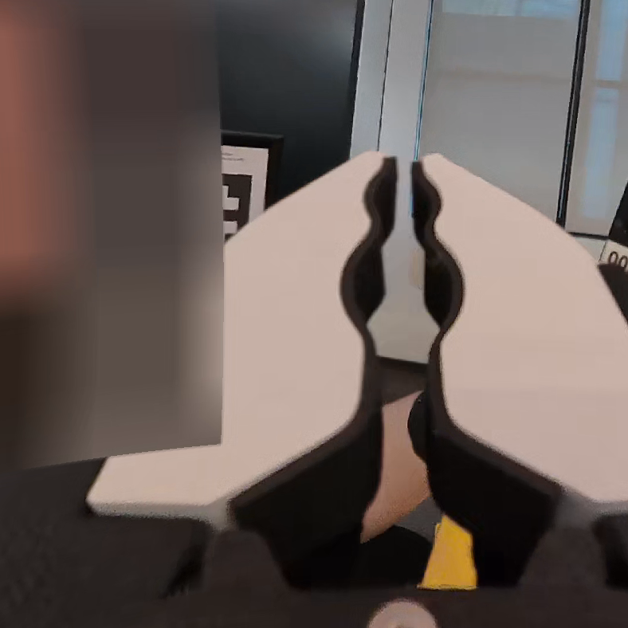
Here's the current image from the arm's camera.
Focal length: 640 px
From the viewpoint of this photo, the spot at pixel (346, 543) is 56.9cm away.
The actual distance between the spot at pixel (466, 455) and the spot at pixel (229, 533) is close to 2.5cm.
Looking through the camera, the spot at pixel (310, 158) is about 156.7cm away.
From the camera's viewpoint, the farther of the spot at pixel (229, 533) and the spot at pixel (284, 80) is the spot at pixel (284, 80).
The distance separating the spot at pixel (310, 158) and the spot at pixel (335, 441) is roughly 154.8cm.
The z-distance from the camera to the spot at pixel (335, 441) is 7.5cm.
